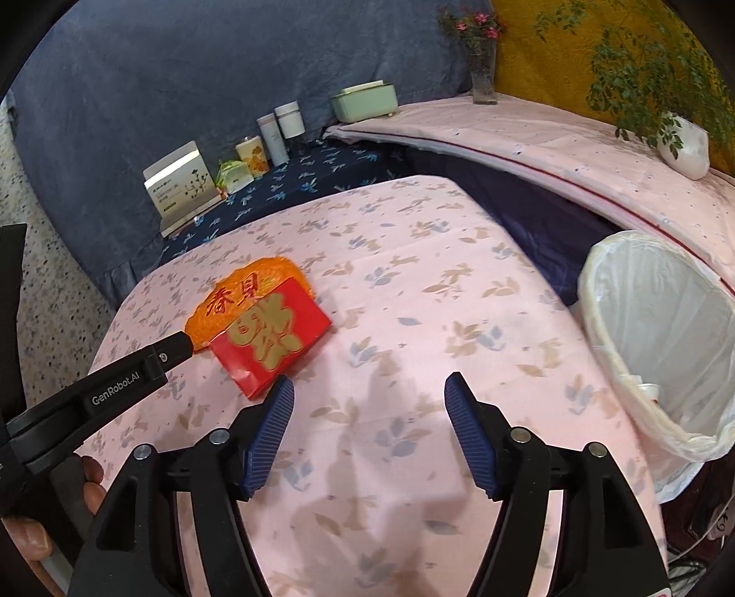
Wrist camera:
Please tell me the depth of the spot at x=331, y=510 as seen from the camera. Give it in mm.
139
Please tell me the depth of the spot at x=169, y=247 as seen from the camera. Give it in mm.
603
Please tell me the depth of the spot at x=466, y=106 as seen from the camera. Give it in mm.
758
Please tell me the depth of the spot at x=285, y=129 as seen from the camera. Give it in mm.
794
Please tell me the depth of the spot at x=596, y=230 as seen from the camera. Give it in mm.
376
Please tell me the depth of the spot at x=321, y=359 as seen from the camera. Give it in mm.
222
